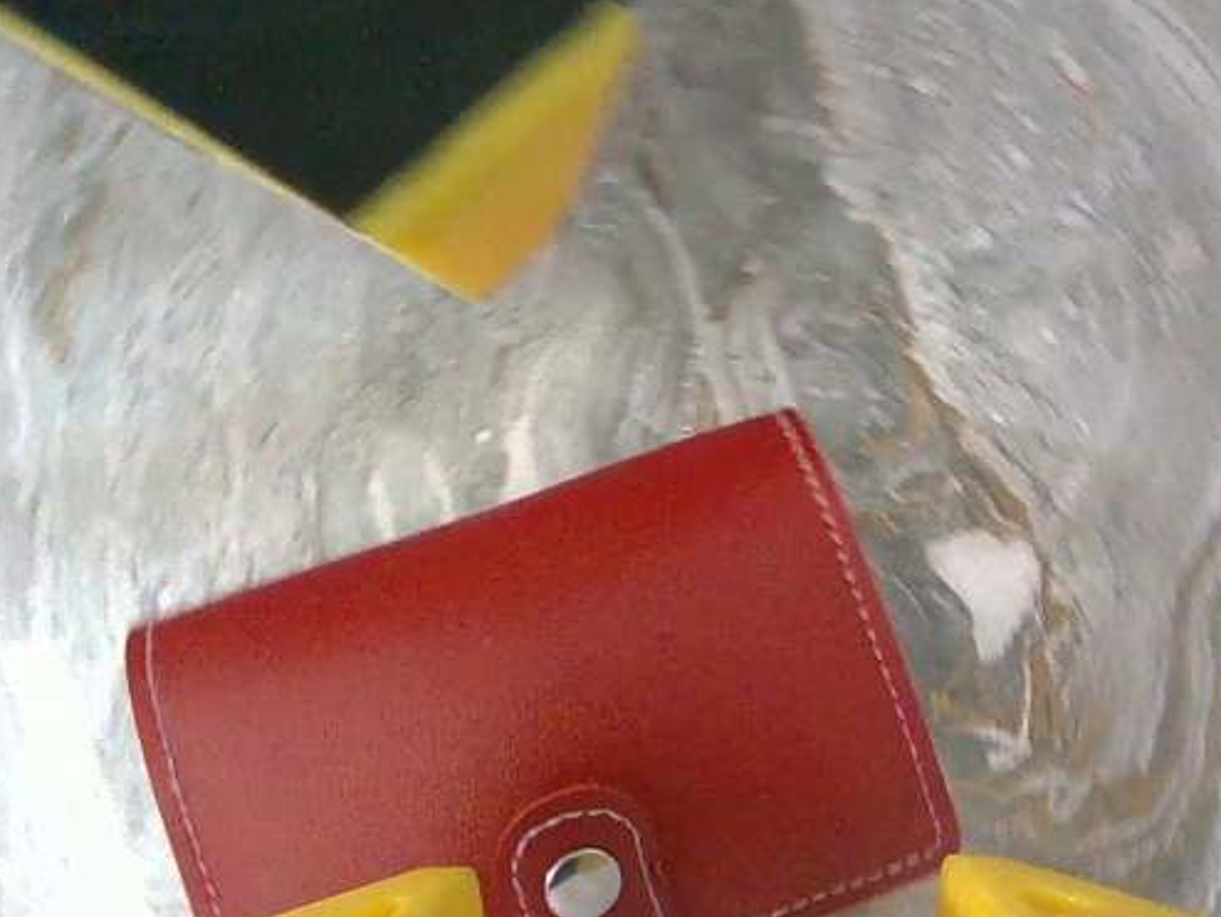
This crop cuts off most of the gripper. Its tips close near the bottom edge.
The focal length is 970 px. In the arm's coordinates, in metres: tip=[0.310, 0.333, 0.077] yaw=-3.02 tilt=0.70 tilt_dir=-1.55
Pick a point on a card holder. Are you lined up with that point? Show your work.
Card holder: pixel (549, 690)
Where the gripper would land if lowered straight down: (684, 875)
Offset right in the image ≈ -0.019 m
Offset up in the image ≈ 0.025 m
Image right, in the arm's axes = (cos(yaw), sin(yaw)) = (cos(-3.02), sin(-3.02)) = (-0.993, -0.121)
Image up, in the arm's axes = (-sin(yaw), cos(yaw)) = (0.121, -0.993)
Move = offset right × image right + offset up × image up = -0.019 × (-0.993, -0.121) + 0.025 × (0.121, -0.993) = (0.022, -0.023) m
New position = tip + move = (0.310, 0.333) + (0.022, -0.023) = (0.332, 0.310) m
Length of the move = √(0.022² + (-0.023)²) = 0.032 m
Lined up (within 0.02 m)? 0.032 ≥ 0.02, so no
